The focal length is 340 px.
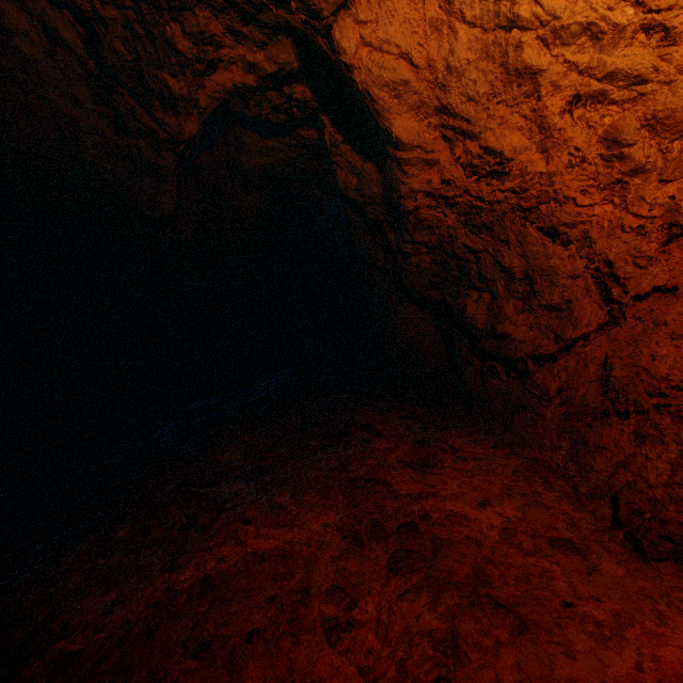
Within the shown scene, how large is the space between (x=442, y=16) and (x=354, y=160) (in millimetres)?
1637

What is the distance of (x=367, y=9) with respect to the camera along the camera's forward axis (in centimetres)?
293

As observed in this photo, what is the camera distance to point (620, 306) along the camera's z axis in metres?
2.38

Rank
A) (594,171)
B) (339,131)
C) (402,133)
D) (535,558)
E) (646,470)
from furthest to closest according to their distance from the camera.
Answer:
(339,131), (402,133), (594,171), (646,470), (535,558)

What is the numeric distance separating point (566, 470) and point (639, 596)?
0.91 m

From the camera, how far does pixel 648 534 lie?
1662 millimetres

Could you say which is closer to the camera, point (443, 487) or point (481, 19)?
point (443, 487)

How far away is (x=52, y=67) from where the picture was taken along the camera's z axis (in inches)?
128

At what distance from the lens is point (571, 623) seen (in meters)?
1.36

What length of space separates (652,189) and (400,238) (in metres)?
2.30

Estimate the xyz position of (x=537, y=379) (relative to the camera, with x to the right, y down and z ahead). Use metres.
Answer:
(1.61, 0.31, 2.81)

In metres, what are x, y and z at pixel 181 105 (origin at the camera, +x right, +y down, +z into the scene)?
(-1.63, -2.42, 3.49)

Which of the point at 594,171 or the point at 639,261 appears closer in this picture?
the point at 639,261

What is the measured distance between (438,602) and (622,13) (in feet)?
11.4

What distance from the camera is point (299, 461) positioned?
288 cm

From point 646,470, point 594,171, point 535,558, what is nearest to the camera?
point 535,558

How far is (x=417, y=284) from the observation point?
416 centimetres

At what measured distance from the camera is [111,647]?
1513 millimetres

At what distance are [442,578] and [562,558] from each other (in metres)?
0.61

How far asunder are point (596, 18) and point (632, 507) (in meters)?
2.97

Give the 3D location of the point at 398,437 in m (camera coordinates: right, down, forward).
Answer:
(0.51, 0.86, 3.08)

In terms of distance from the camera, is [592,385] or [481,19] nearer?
[592,385]

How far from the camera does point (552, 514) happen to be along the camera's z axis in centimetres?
197
